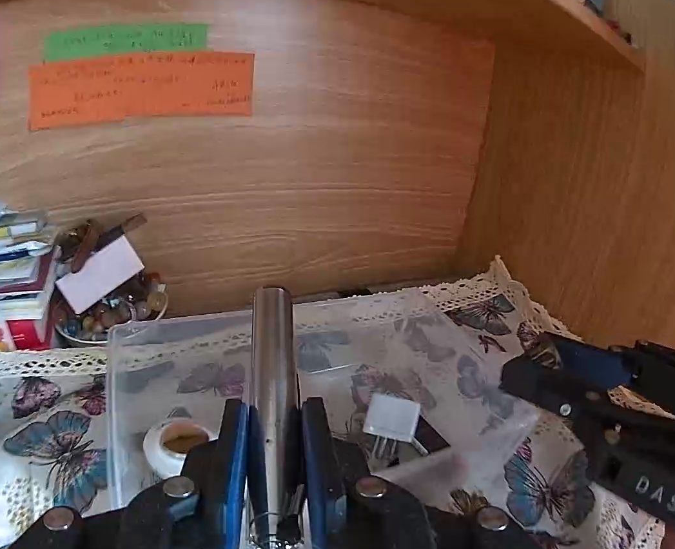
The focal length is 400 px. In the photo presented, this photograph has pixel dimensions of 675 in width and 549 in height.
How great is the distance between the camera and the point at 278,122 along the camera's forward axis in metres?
0.371

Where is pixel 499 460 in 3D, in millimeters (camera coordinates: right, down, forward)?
(138, 145, 278)

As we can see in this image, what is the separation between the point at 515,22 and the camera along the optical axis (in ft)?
0.932

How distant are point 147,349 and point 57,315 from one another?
0.286ft

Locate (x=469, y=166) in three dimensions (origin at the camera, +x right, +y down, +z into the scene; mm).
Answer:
(183, -148, 510)

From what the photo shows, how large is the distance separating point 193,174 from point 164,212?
0.153 feet

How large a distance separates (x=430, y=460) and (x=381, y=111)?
359 millimetres

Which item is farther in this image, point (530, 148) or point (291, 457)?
point (530, 148)

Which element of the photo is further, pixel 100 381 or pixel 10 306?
pixel 100 381

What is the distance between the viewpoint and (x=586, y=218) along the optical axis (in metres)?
0.375

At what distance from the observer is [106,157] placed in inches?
11.99

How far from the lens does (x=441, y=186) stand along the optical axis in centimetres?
50.5

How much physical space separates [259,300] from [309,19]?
0.314 meters

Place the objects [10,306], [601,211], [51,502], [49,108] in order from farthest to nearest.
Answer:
[601,211]
[49,108]
[10,306]
[51,502]

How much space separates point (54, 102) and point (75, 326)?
0.200m

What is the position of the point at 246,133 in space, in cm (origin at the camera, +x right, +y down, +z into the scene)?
(-8.4, -13.9, 36.1)

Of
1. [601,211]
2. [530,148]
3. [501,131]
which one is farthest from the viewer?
[501,131]

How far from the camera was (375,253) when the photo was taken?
1.664ft

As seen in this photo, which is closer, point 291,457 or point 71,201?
point 291,457

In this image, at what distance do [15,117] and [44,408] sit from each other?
0.830ft

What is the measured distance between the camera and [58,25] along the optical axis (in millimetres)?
223

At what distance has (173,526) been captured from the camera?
2.42 inches

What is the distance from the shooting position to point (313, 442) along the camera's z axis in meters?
0.095
